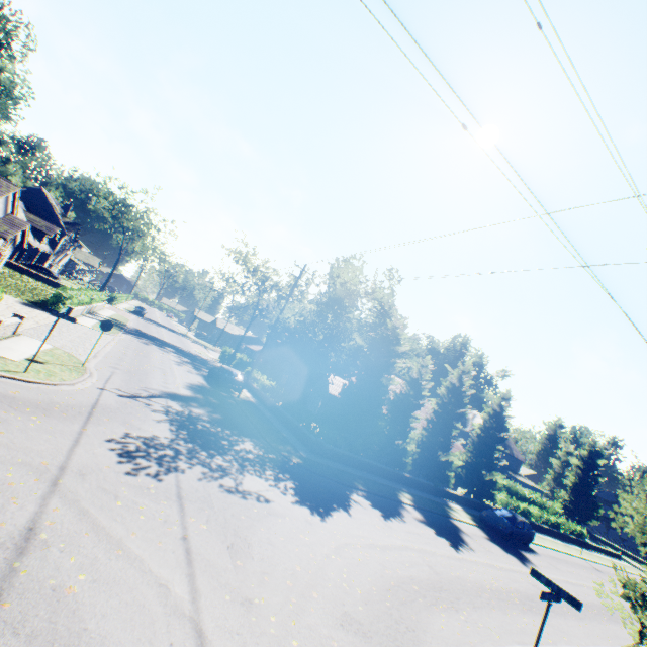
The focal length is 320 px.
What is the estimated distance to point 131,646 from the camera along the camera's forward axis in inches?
170

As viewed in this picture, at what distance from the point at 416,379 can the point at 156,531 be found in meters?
20.5

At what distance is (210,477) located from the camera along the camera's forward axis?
33.4 feet

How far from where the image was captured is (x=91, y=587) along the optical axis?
4.85 m

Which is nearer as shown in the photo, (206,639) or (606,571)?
(206,639)

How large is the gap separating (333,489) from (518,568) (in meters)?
10.9

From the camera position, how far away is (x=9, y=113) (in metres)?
70.5

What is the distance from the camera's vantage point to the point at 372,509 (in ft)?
48.5

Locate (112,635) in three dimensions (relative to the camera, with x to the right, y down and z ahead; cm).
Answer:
(-284, 420, 435)

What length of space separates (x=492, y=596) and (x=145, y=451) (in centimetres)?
1303

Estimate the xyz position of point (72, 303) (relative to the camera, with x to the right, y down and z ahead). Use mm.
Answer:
(-20276, -1591, 26109)

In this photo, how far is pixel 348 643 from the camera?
6188 millimetres

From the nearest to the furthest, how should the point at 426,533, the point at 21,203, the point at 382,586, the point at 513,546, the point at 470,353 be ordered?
the point at 382,586, the point at 426,533, the point at 513,546, the point at 21,203, the point at 470,353

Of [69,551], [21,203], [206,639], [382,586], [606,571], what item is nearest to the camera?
[206,639]

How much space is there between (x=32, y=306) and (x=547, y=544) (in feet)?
144

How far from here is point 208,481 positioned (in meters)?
9.87

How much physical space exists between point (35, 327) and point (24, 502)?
52.8 ft

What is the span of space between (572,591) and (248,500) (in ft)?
63.0

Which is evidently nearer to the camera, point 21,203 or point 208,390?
point 208,390

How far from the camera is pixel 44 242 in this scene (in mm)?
43625

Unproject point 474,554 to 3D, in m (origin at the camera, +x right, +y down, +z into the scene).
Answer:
(7.18, 10.98, 15.38)

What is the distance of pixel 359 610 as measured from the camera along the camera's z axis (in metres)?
7.31

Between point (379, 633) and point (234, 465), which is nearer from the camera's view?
point (379, 633)
